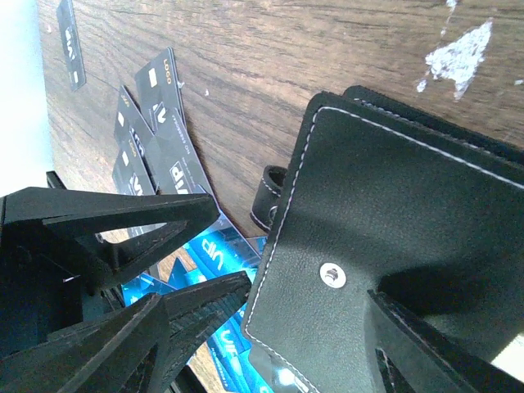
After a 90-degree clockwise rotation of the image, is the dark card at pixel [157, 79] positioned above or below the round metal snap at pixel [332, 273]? Above
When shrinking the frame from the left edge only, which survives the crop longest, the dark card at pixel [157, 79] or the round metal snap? The round metal snap
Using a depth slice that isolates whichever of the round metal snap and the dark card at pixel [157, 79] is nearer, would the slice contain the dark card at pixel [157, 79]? No
